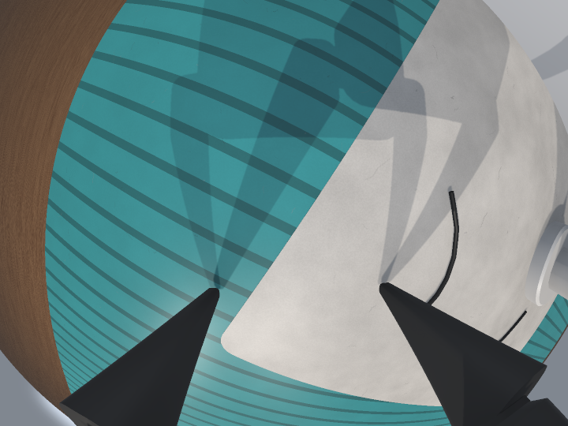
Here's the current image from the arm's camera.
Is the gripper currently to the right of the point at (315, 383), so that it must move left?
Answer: No.
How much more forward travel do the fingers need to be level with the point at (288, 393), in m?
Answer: Estimated 0.007 m.
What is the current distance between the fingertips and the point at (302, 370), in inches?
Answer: I estimate 2.8 in.
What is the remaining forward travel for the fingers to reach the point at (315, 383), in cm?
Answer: Roughly 0.6 cm.
